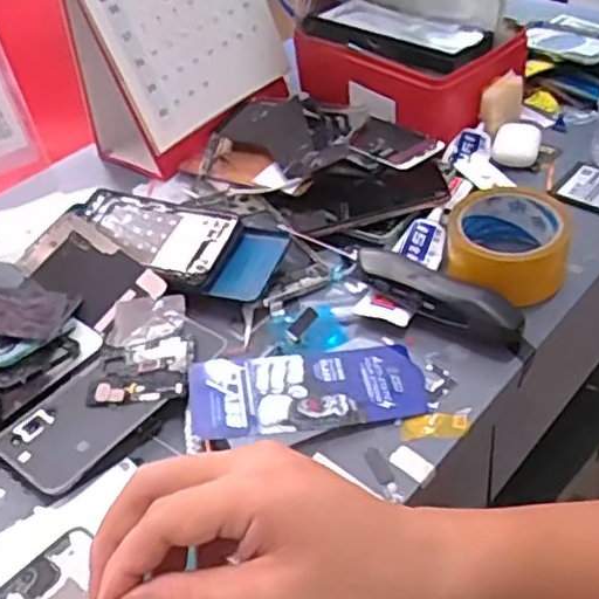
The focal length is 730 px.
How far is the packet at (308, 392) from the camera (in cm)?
51.3
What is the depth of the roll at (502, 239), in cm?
58.8
